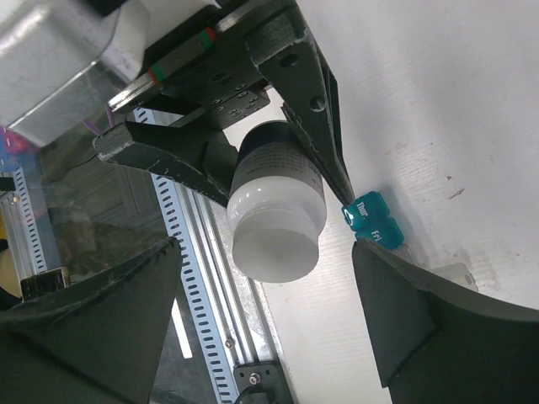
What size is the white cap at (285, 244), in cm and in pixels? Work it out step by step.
Physical size ≈ 3.6 cm
Opposite edges: (233, 244), (317, 244)
Size in pixels = 317 − 233 = 84 px
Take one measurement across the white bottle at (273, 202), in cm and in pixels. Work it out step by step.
Physical size ≈ 4.7 cm
Opposite edges: (227, 208), (323, 196)
Size in pixels = √((323 − 227)² + (208 − 196)²) = 97 px
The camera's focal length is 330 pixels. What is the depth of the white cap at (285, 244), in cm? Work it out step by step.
Distance = focal length × physical size / size in pixels = 330 × 3.6 / 84 = 14.1 cm
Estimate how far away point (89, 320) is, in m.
0.072
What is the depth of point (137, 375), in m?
0.099
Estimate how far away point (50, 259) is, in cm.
62.4
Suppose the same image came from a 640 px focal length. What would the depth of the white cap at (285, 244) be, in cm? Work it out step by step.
Distance = focal length × physical size / size in pixels = 640 × 3.6 / 84 = 27.4 cm
